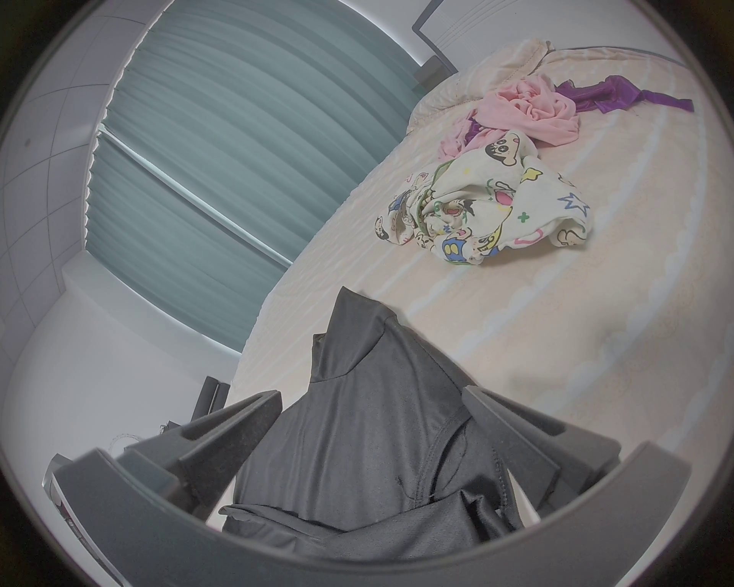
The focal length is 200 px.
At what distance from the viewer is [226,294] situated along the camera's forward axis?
5.907 feet

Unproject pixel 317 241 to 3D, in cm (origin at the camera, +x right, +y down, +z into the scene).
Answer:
(-25.7, -27.3, 100.5)

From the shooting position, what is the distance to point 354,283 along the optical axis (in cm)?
39.0

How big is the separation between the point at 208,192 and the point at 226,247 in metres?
0.50

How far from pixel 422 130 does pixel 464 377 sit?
36.80 inches

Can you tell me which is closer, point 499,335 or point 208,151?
point 499,335

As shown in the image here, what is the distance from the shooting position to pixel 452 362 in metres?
0.16

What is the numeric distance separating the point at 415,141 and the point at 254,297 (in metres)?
1.91

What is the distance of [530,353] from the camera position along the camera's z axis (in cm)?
11.6

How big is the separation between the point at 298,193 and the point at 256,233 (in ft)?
1.59

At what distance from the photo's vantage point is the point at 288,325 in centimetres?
58.5

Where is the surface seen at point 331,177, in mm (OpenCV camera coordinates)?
(-257, -843, 1306)

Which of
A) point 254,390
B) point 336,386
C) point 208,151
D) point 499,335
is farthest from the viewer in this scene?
point 208,151

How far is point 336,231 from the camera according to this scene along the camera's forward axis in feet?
2.58

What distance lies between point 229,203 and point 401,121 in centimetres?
142.9

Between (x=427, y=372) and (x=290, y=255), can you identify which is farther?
(x=290, y=255)

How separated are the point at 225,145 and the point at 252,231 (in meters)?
0.70

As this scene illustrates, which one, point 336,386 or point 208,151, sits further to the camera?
point 208,151

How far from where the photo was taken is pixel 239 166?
1.13m

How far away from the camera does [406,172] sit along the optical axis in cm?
51.6

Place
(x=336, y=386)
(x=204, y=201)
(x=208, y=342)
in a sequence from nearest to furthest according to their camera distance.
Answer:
(x=336, y=386), (x=204, y=201), (x=208, y=342)

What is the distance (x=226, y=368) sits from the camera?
2094mm

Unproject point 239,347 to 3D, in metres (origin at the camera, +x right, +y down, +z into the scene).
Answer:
(-1.683, 0.707, 2.312)
